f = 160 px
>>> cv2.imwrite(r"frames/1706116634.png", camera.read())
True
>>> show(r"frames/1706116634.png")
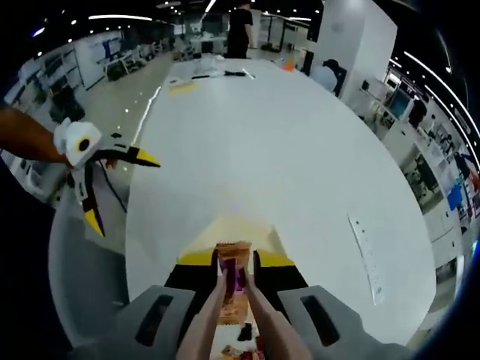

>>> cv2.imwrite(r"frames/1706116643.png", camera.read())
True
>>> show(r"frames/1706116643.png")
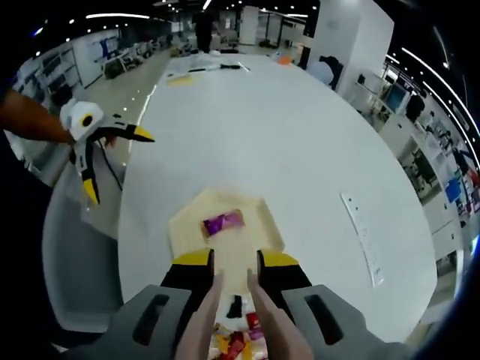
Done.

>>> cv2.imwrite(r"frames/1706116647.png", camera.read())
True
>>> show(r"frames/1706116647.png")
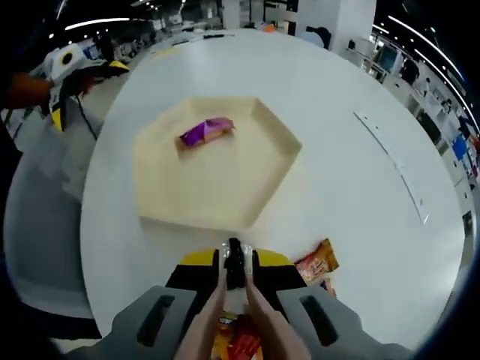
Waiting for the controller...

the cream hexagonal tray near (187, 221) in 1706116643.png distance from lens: 0.304 m
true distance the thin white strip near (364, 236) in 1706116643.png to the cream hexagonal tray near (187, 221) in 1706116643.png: 0.447 m
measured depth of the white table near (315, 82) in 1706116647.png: 0.332 m
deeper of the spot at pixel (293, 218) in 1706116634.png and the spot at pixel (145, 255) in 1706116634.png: The spot at pixel (293, 218) in 1706116634.png
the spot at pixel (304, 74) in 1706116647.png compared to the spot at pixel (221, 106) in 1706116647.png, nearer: The spot at pixel (221, 106) in 1706116647.png
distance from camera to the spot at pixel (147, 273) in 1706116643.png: 0.244 m
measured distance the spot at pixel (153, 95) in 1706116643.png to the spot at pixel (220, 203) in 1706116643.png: 0.688 m
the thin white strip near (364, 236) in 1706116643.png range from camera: 0.308 m
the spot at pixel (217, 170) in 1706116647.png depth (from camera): 0.190 m
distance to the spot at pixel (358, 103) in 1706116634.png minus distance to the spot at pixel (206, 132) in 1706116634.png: 1.329 m
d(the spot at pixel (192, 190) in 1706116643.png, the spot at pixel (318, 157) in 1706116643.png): 0.382 m
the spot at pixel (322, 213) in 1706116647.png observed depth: 0.165 m
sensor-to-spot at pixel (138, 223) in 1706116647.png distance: 0.164 m
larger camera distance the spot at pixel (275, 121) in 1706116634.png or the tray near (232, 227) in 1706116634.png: The spot at pixel (275, 121) in 1706116634.png
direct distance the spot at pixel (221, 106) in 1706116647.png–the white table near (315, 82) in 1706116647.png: 0.293 m
